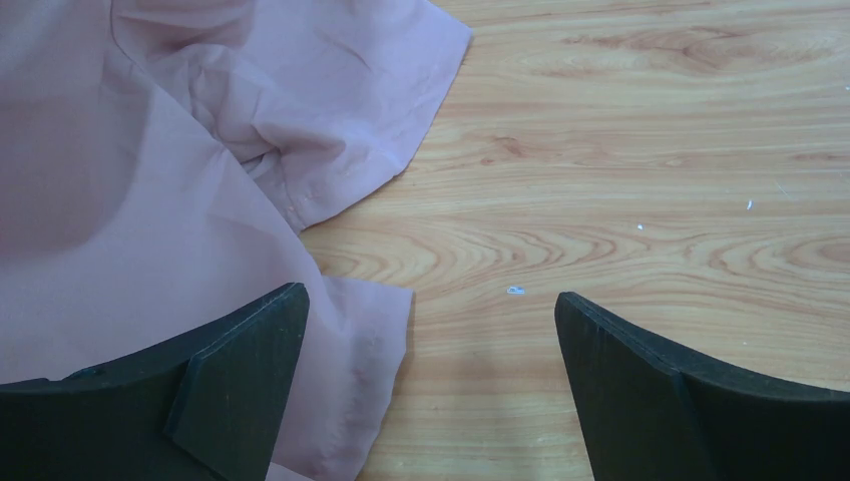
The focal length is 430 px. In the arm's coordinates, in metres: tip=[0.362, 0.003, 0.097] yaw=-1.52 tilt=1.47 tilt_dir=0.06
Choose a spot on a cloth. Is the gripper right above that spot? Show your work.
Cloth: at (210, 119)
Going straight down, the gripper lands at: (453, 375)
Error right in the image ≈ -0.148 m
Error up in the image ≈ 0.148 m
Image right, in the arm's axes = (cos(yaw), sin(yaw)) = (cos(-1.52), sin(-1.52)) = (0.051, -0.999)
Image up, in the arm's axes = (-sin(yaw), cos(yaw)) = (0.999, 0.051)
Move = error right × image right + error up × image up = -0.148 × (0.051, -0.999) + 0.148 × (0.999, 0.051) = (0.140, 0.155) m
New position = tip + move = (0.362, 0.003) + (0.140, 0.155) = (0.502, 0.158) m
Length of the move = √(0.140² + 0.155²) = 0.209 m
Lined up (within 0.02 m)? 0.209 ≥ 0.02, so no
